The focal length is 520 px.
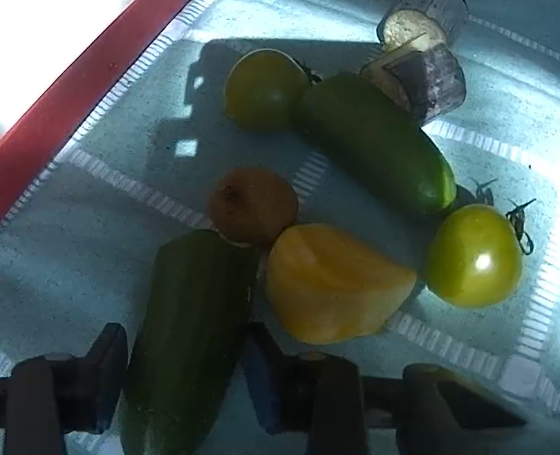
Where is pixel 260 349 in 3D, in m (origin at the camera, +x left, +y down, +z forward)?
(0.004, 0.029, 0.122)

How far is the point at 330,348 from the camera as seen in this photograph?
0.555ft

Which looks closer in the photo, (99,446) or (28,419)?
(28,419)

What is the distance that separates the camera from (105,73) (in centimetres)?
21.9

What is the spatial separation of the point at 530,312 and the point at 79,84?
205mm

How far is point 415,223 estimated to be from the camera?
193mm

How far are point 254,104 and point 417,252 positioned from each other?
0.274ft

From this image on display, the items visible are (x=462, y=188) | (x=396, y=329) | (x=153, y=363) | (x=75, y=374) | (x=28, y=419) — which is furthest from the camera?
(x=462, y=188)

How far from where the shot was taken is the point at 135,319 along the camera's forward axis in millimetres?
175

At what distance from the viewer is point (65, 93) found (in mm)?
198

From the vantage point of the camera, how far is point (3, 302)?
17.6 centimetres

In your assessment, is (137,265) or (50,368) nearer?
(50,368)

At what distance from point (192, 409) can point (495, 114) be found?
18.2cm

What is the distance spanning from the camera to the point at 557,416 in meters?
0.153

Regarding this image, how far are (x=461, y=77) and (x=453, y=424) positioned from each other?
0.160m

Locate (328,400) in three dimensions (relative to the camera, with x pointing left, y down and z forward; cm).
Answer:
(-0.9, 3.1, 8.8)

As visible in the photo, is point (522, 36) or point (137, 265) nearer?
point (137, 265)

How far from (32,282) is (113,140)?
0.238ft

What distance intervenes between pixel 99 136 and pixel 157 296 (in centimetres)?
10.4

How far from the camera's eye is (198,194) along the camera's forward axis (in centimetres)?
20.2

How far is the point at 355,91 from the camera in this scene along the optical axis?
18.6 centimetres

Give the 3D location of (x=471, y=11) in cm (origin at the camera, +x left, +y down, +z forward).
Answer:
(-11.3, -11.9, 26.0)

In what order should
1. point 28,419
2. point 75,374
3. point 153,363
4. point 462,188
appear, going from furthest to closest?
1. point 462,188
2. point 153,363
3. point 75,374
4. point 28,419
